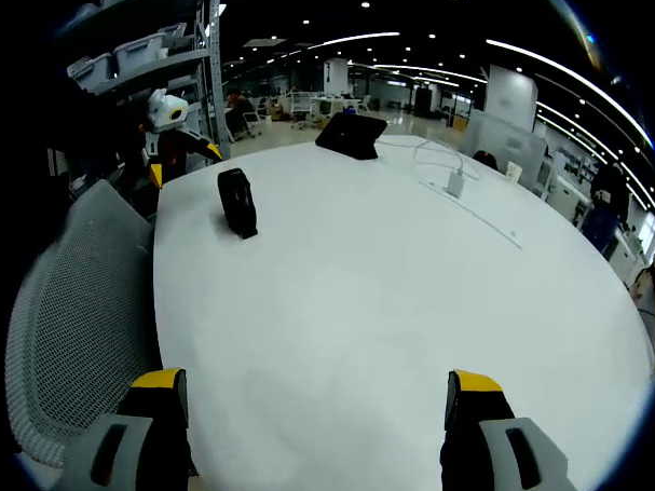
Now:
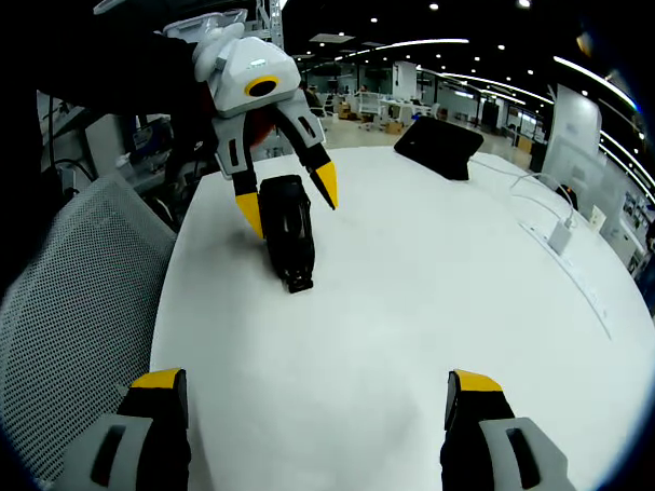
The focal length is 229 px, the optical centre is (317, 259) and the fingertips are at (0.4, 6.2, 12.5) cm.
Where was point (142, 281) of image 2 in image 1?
[133, 272]
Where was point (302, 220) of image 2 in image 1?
[246, 193]
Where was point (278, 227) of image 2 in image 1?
[232, 197]
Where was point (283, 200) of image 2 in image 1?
[236, 182]
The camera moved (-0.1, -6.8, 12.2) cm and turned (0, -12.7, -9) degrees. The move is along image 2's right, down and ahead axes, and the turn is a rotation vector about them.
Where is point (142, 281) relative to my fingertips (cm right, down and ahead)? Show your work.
Same point in image 1: (133, 272)
Lens distortion: too large to triangulate
Depth by eye ≈ 23.7 cm
Right of the camera ≈ -23.0 cm
Down from the camera ≈ 2.8 cm
From the fingertips = (right, down, depth) − fingertips = (-23.0, 2.8, 23.7) − (0.4, 6.2, 12.5) = (-23.4, -3.4, 11.2) cm
Between the fingers? no
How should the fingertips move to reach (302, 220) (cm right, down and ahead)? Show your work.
Same point in image 1: (246, 193)
Lens distortion: too large to triangulate
Depth by eye ≈ 21.5 cm
Right of the camera = (x − centre x) × depth ÷ focal length = (302 − 317) × 21.5 ÷ 229 = -1.4 cm
Down from the camera = (y − centre y) × depth ÷ focal length = (220 − 259) × 21.5 ÷ 229 = -3.7 cm
From the fingertips = (right, down, depth) − fingertips = (-1.4, -3.7, 21.5) − (0.4, 6.2, 12.5) = (-1.8, -9.9, 9.0) cm
Between the fingers? no
